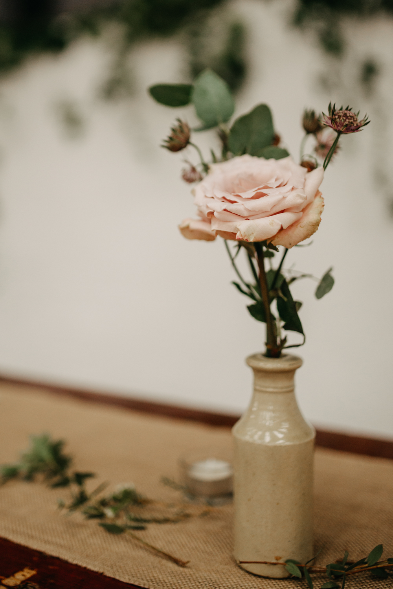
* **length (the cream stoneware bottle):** 15.6 centimetres
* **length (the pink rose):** 9.7 centimetres
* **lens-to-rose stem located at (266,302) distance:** 50.0 centimetres
